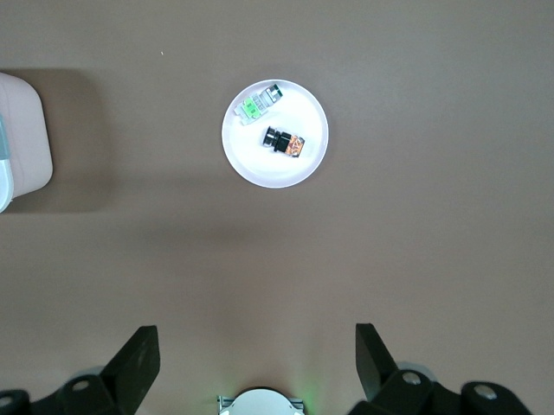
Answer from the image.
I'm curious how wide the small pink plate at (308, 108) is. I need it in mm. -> around 185 mm
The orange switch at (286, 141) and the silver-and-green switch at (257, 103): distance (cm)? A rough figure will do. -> around 8 cm
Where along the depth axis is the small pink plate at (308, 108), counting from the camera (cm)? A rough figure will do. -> around 58 cm
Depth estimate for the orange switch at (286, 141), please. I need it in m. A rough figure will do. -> around 0.57 m
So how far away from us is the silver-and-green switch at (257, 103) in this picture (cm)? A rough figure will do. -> around 56 cm
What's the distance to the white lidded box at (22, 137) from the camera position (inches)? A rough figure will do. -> around 20 in
